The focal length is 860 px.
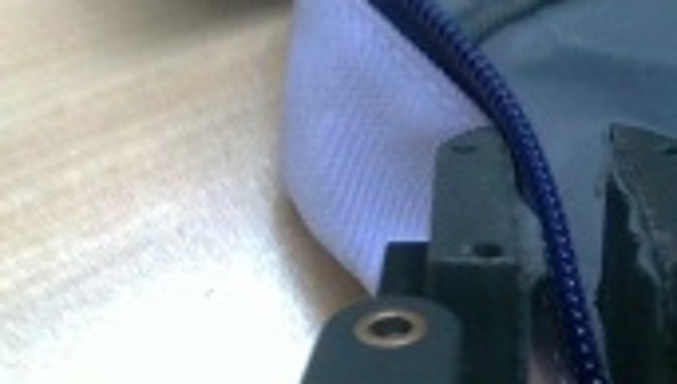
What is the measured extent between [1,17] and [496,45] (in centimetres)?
8.1

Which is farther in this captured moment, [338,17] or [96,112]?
[96,112]

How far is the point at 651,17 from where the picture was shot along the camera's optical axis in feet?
0.514

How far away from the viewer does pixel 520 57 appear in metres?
0.147

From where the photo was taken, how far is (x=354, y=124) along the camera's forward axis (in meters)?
0.113

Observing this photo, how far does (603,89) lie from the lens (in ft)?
0.477

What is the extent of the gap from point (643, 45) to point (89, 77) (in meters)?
0.096

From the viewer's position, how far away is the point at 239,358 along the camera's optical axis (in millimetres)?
128

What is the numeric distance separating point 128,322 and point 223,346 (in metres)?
0.014

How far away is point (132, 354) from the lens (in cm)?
12.8

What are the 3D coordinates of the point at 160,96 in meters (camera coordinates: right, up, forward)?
(-0.028, 0.015, 0.147)

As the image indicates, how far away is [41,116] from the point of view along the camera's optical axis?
144 millimetres

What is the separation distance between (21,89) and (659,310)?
10.8 cm

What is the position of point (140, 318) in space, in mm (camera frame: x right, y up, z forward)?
(-27, -18, 130)

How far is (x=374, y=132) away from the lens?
0.111 metres

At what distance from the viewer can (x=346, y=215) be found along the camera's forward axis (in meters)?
0.112

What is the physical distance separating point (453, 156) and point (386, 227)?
0.015 m

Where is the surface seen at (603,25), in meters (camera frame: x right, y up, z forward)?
(0.049, 0.031, 0.154)

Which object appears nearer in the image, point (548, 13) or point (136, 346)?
point (136, 346)

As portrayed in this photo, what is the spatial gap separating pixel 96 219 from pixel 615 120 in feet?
0.276

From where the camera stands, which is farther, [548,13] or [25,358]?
[548,13]
